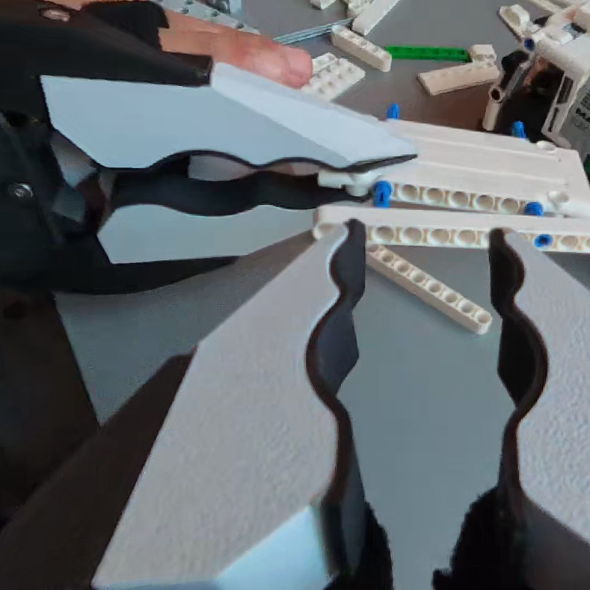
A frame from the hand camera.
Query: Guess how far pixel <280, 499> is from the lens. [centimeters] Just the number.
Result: 7.4
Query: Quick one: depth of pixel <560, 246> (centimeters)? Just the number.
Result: 16.9
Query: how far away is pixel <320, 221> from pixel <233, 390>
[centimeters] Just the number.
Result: 9.9
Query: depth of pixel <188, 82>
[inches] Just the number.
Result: 6.7
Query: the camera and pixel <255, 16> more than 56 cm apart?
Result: no
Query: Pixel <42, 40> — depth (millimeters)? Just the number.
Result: 164
